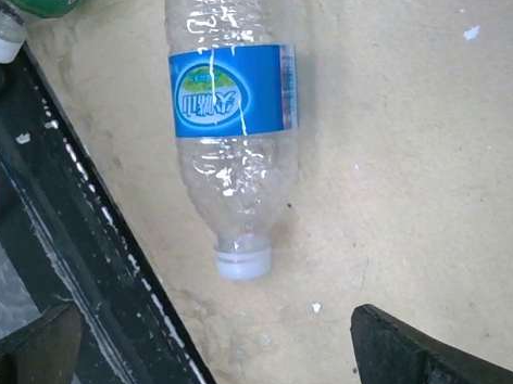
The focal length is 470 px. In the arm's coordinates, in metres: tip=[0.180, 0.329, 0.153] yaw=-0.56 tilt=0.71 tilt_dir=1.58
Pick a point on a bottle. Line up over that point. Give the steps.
Bottle: at (232, 51)
Going straight down, the gripper lands at: (320, 220)
Error right in the image ≈ -0.029 m
Error up in the image ≈ 0.087 m
Image right, in the arm's axes = (cos(yaw), sin(yaw)) = (cos(-0.56), sin(-0.56)) = (0.847, -0.531)
Image up, in the arm's axes = (-sin(yaw), cos(yaw)) = (0.531, 0.847)
Move = error right × image right + error up × image up = -0.029 × (0.847, -0.531) + 0.087 × (0.531, 0.847) = (0.022, 0.089) m
Goal = tip + move = (0.180, 0.329) + (0.022, 0.089) = (0.202, 0.418) m
Distance to move = √(0.022² + 0.089²) = 0.092 m
Lined up to begin with (within 0.02 m)? 0.092 ≥ 0.02, so no
